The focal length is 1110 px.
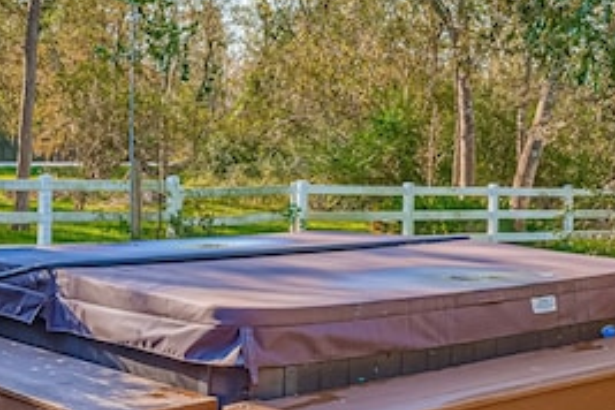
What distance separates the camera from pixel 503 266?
15.5 ft

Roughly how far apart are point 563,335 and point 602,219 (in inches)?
221

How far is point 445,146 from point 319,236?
28.2 ft

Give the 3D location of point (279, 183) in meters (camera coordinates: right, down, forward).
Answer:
(-0.34, -0.28, 13.82)

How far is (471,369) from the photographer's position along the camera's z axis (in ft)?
12.6

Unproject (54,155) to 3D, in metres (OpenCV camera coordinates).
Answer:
(-5.20, -1.04, 23.18)

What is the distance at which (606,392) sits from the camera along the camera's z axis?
390cm

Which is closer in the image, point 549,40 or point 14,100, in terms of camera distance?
point 549,40

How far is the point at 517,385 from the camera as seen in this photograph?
3623 millimetres

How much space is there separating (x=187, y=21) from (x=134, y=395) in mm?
13724

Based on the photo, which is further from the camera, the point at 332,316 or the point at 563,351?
the point at 563,351

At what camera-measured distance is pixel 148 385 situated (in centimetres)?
353

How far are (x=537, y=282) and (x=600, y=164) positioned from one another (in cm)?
870

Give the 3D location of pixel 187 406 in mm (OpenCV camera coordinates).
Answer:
(-341, 577, 3264)

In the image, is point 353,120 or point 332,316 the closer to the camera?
point 332,316

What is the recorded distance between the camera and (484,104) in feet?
47.2

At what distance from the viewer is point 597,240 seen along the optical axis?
419 inches

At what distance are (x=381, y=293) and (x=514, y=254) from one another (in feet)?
5.40

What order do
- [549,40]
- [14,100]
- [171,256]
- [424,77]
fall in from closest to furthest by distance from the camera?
[171,256] → [549,40] → [424,77] → [14,100]

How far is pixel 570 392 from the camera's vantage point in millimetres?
3744

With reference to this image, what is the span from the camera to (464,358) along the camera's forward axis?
398 centimetres

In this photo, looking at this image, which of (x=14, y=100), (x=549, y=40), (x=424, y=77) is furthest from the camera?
(x=14, y=100)

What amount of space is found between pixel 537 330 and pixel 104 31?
48.5 ft
